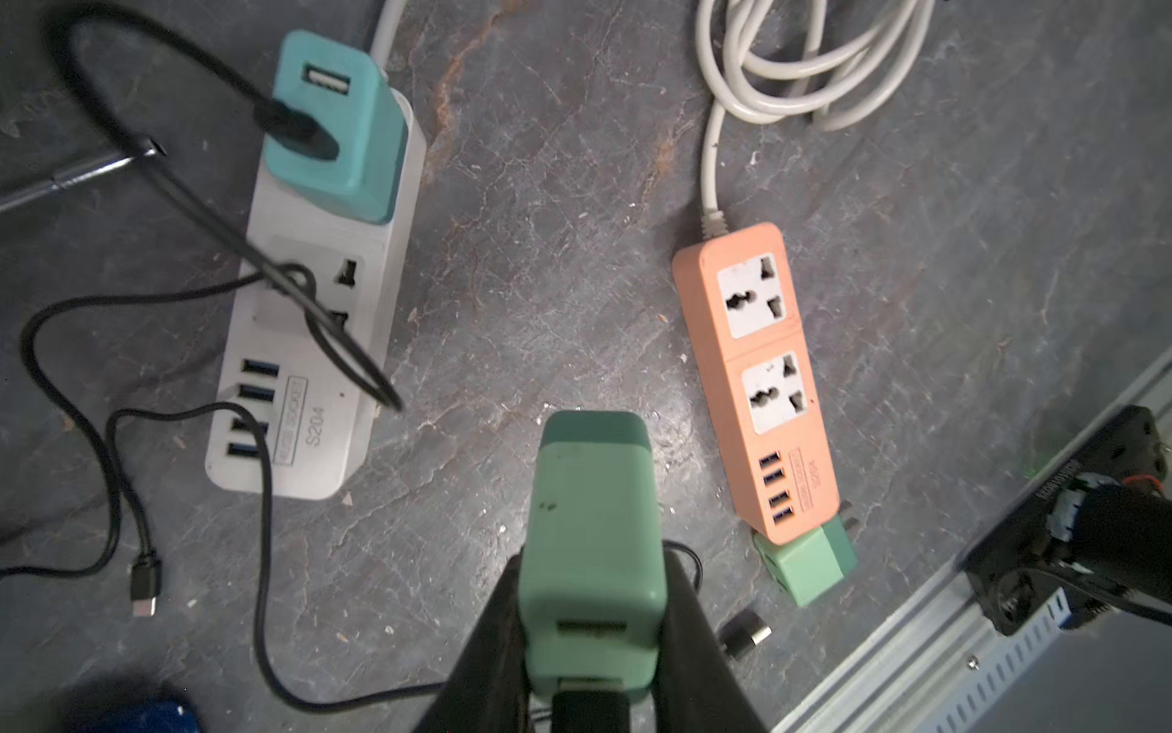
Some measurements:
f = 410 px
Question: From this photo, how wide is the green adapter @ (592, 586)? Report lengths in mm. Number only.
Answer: 29

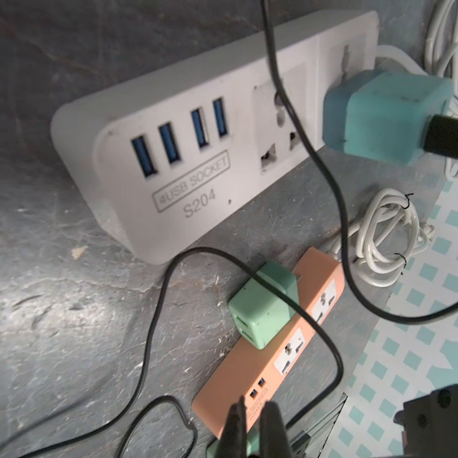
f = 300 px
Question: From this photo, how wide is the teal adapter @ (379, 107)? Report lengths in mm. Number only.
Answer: 46

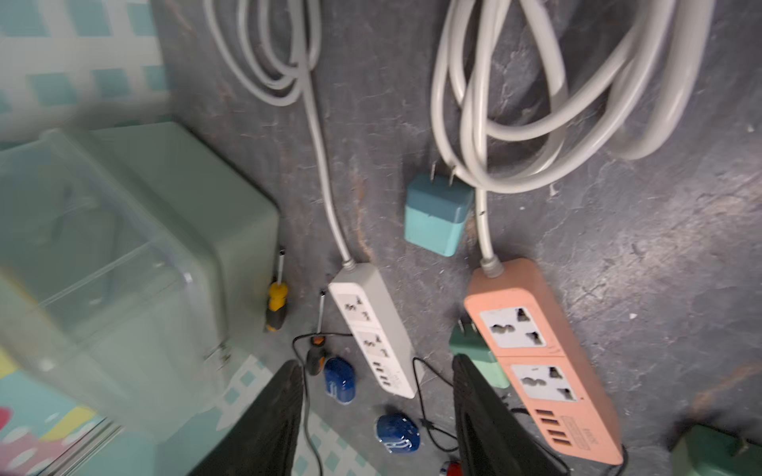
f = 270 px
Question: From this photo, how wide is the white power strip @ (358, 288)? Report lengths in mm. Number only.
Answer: 57

